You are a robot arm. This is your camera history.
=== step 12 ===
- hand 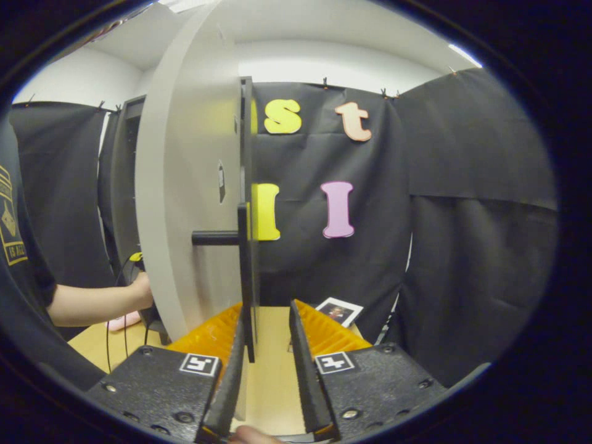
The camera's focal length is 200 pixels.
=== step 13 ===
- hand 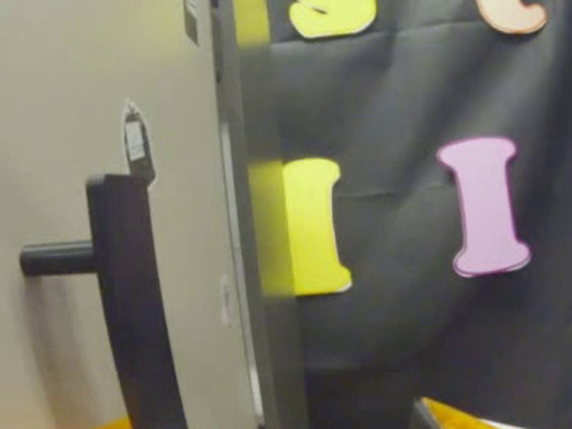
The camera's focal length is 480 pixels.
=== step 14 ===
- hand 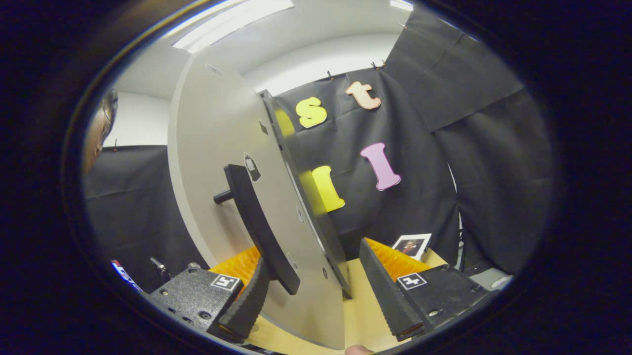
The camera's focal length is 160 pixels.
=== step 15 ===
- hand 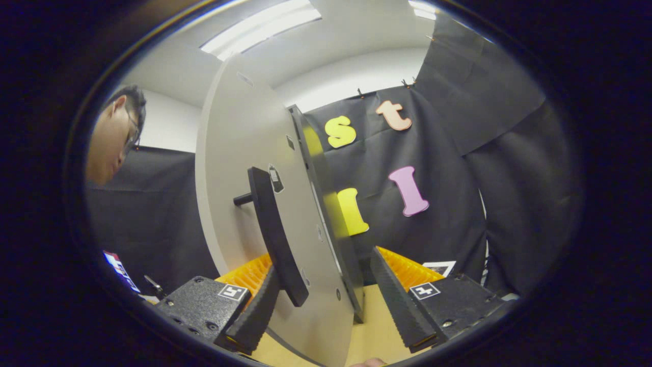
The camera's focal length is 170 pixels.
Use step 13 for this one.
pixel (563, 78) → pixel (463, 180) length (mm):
388
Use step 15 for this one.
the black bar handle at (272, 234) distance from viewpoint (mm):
111
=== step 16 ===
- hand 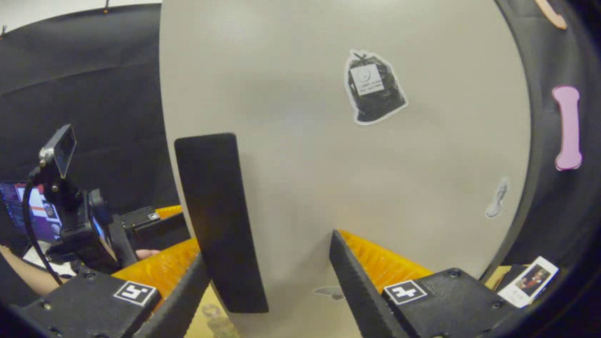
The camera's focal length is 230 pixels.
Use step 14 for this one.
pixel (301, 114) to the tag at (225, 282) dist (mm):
1131
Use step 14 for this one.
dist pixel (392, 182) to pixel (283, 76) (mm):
1285
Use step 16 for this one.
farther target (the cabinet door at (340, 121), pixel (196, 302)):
cabinet door at (340, 121)
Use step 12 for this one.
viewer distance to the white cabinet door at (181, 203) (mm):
93
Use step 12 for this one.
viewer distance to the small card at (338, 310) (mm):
498
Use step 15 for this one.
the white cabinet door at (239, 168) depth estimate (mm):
153
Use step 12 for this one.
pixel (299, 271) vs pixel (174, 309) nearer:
pixel (174, 309)
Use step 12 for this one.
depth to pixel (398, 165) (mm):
1027
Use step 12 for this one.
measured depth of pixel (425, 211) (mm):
954
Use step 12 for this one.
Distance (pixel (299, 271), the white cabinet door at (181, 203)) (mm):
936
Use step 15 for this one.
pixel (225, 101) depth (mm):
148
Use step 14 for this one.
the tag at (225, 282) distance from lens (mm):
57
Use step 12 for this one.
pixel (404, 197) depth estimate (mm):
1050
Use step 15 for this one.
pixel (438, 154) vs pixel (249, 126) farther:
pixel (438, 154)
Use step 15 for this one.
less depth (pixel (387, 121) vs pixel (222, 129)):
pixel (222, 129)
